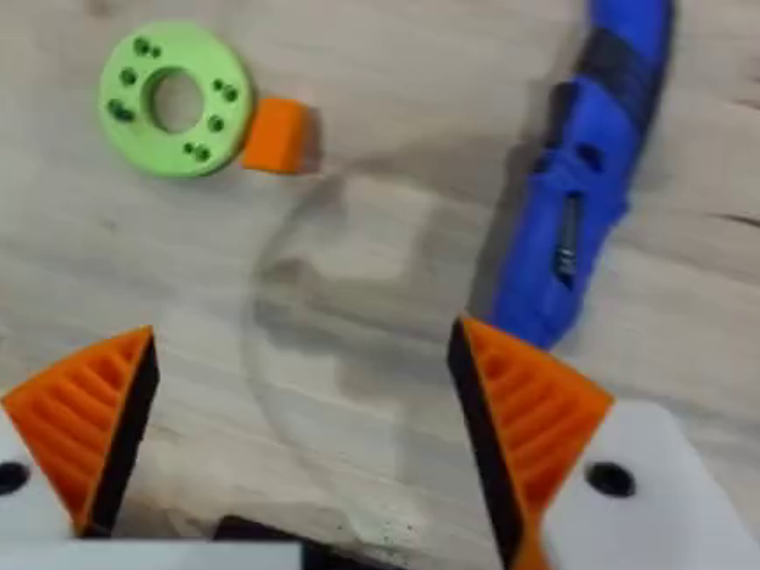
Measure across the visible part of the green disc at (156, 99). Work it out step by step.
Actual size ≈ 9.0 cm
Edge pixels: (97, 99), (251, 99)
Size in pixels = 251 - 97 = 154 px
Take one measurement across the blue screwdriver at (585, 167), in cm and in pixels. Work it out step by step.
Actual size ≈ 4.7 cm
Edge pixels: (542, 154), (630, 181)
Size in pixels = sqrt((630 - 542)^2 + (181 - 154)^2) = 92 px
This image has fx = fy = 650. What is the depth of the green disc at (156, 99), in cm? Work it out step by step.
Distance from the camera = focal length * actual size / size in pixels = 650 * 9.0 / 154 = 38.0 cm
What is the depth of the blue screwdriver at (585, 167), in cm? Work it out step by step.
Distance from the camera = focal length * actual size / size in pixels = 650 * 4.7 / 92 = 33.2 cm
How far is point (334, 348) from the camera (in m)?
0.410
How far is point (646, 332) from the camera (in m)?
0.388
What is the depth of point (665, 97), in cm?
36.4
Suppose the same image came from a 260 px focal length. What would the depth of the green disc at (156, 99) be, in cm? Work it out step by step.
Distance from the camera = focal length * actual size / size in pixels = 260 * 9.0 / 154 = 15.2 cm
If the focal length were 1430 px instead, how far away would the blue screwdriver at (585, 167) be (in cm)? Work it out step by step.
Distance from the camera = focal length * actual size / size in pixels = 1430 * 4.7 / 92 = 73.1 cm
